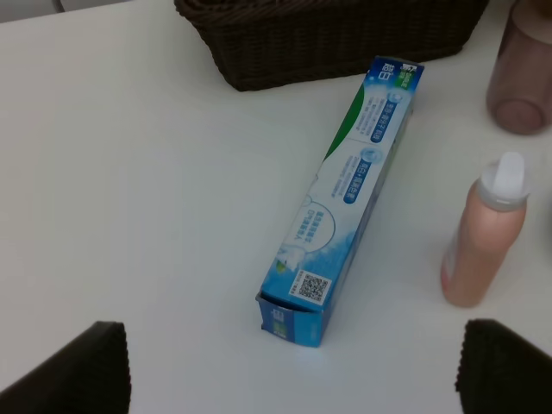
[request] Gripper needs to line up with the dark basket at (267, 43). Right or left?
A. left
B. right
[reply] A.
[request] Is the dark basket at (267, 43) closer to the camera or farther from it than the pink pump bottle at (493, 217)?
A. farther
B. closer
[reply] A.
[request] with the dark basket at (267, 43) as reference, is the pink pump bottle up or down in the image
A. up
B. down
[reply] B.
[request] From the viewpoint of the camera, is the pink pump bottle to the right or left of the toothpaste box at (297, 295)?
A. right
B. left
[reply] A.
[request] On screen, must the toothpaste box at (297, 295) move down or up to reach the pink pump bottle?
A. down
B. up
[reply] B.
